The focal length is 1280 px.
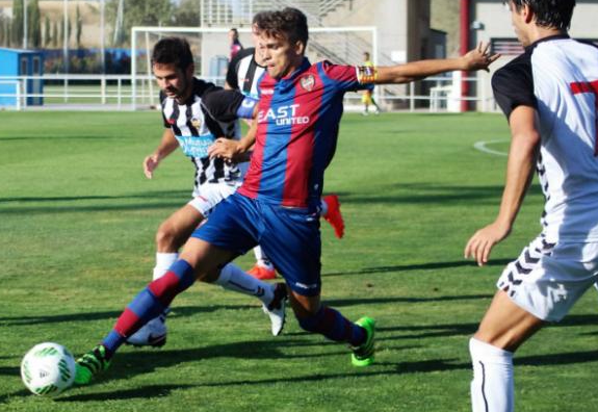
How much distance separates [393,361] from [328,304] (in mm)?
1957

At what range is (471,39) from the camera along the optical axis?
48.1m

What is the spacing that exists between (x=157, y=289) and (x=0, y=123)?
29409 millimetres

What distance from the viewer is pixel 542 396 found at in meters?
6.39

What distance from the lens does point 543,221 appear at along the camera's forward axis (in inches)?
193

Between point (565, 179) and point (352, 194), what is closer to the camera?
point (565, 179)

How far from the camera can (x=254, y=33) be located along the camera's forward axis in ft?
22.4

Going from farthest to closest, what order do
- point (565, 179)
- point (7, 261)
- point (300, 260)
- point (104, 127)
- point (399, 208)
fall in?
point (104, 127) > point (399, 208) > point (7, 261) > point (300, 260) > point (565, 179)

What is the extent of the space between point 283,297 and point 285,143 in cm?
166

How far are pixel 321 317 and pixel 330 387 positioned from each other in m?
0.42

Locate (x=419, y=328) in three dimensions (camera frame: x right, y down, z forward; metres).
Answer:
(0.78, 0.79, 8.23)

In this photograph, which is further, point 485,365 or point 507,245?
point 507,245

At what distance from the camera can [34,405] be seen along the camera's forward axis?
6.13 metres

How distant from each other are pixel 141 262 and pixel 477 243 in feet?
22.2

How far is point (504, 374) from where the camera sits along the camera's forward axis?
15.8 ft

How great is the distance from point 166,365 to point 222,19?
4947cm

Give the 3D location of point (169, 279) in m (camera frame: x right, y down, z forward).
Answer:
(-0.65, 0.37, 6.40)

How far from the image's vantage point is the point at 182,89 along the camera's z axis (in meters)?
7.78

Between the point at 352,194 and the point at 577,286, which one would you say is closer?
the point at 577,286

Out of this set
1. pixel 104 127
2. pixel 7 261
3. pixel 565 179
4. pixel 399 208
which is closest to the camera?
pixel 565 179

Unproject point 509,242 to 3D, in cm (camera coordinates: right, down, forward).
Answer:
(210, 37, 1275)

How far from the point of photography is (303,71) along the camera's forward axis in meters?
6.67

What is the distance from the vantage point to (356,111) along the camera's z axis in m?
44.8
